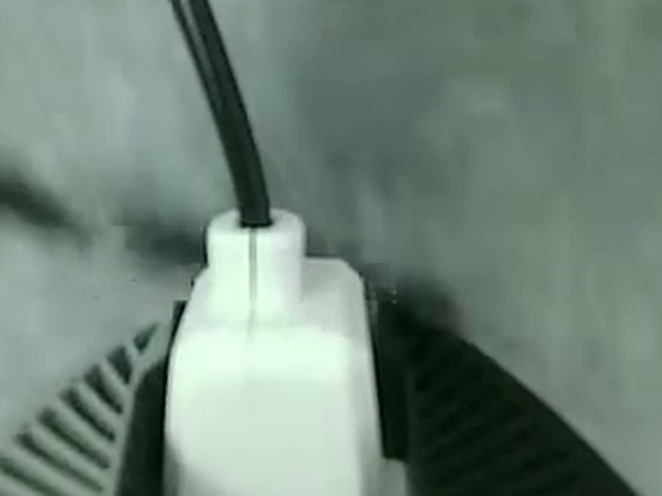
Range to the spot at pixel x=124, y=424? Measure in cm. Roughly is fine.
10
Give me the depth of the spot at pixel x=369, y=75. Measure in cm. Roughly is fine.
13
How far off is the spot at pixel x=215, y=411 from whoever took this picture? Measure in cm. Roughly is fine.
10
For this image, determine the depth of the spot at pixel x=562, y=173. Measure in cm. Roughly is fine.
14
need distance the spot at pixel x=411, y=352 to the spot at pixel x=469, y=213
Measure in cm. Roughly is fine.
3
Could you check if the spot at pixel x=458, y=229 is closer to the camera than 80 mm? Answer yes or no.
no
